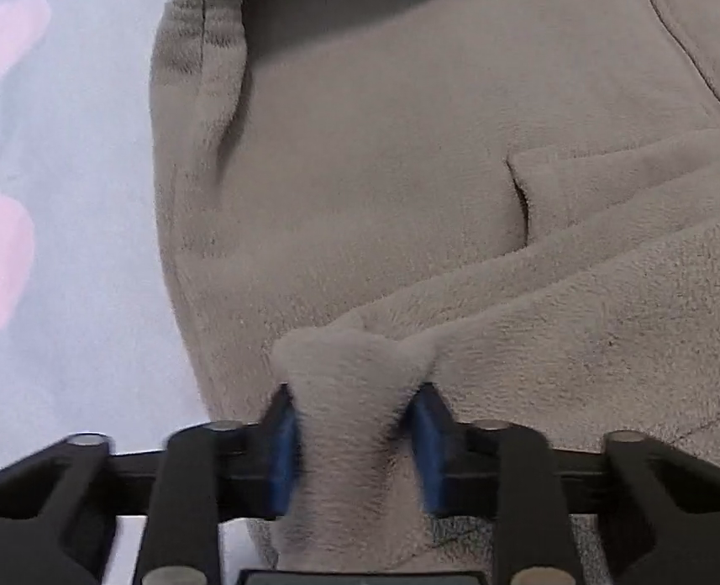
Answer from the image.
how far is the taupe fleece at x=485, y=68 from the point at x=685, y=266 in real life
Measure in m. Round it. 0.13 m
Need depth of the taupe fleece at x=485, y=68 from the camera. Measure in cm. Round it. 24 cm
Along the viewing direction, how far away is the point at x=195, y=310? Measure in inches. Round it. 8 in
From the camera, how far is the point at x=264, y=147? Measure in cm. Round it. 25 cm
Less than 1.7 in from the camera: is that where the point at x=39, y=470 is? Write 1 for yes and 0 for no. 0
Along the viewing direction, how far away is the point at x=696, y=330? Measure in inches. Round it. 6 in
